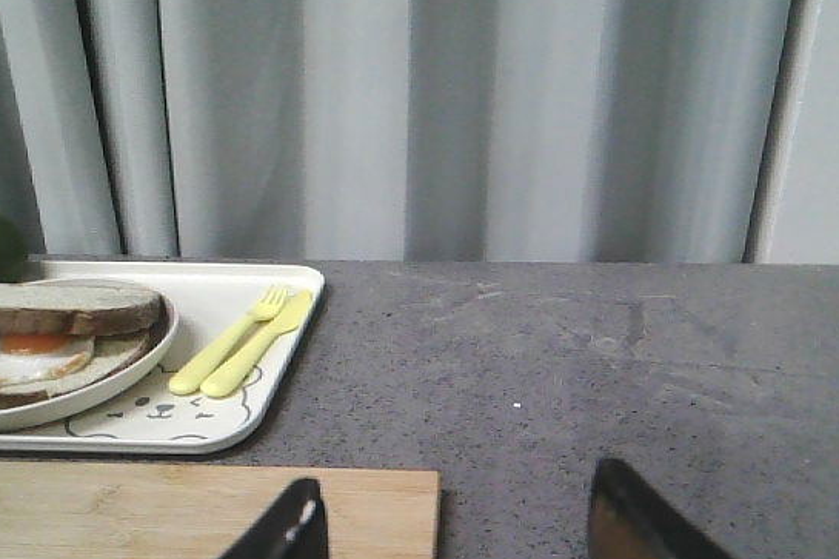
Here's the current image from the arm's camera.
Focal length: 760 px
- Q: fingertip offset to the wooden cutting board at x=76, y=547 in gripper frame?
- The move is 18 cm left, 16 cm down and 20 cm forward.
- how far to the tray at x=143, y=421 from the fingertips
- Something like 41 cm.
- I need the approach-axis distance from the fingertips to the pale yellow fork at x=185, y=382.
- Roughly 36 cm.
- Is the pale yellow fork at x=185, y=382 to the gripper's left or to its right?
- Looks like left.
